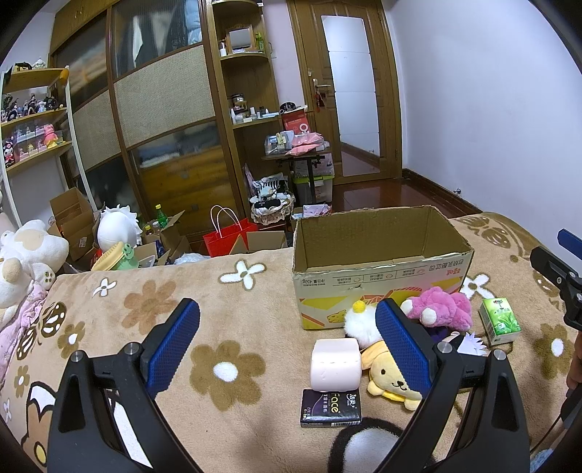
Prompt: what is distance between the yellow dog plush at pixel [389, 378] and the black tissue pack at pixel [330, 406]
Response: about 0.068 metres

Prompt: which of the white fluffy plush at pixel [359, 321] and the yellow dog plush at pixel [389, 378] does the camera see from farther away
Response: the white fluffy plush

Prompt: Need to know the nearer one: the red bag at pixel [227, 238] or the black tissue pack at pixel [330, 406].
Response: the black tissue pack

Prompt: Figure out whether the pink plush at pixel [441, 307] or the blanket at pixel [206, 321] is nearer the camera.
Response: the pink plush

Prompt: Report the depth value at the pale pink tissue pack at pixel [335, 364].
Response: about 0.190 metres

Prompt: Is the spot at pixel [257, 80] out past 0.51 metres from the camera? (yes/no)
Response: yes

